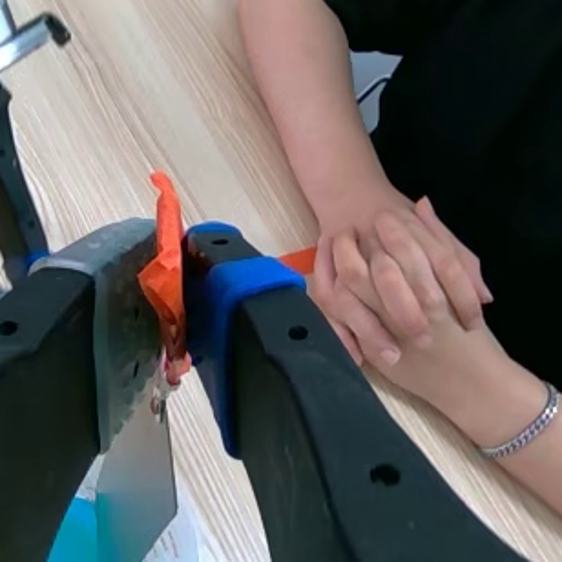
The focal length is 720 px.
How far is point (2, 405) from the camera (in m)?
0.078
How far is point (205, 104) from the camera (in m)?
0.595
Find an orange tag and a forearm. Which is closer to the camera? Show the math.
Orange tag: pixel (161, 281), depth ≈ 11.0 cm
Forearm: pixel (294, 37), depth ≈ 60.6 cm
Depths: 11.0 < 60.6
Answer: orange tag
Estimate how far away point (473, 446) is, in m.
0.509
